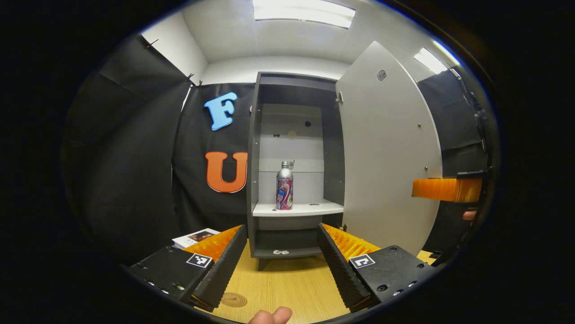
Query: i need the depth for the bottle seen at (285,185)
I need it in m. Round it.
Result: 0.49
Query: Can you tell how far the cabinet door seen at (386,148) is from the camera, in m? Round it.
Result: 0.30
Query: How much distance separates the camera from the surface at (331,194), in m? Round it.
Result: 0.64
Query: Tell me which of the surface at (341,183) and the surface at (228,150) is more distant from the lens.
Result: surface at (228,150)
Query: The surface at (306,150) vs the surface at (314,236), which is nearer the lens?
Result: surface at (314,236)
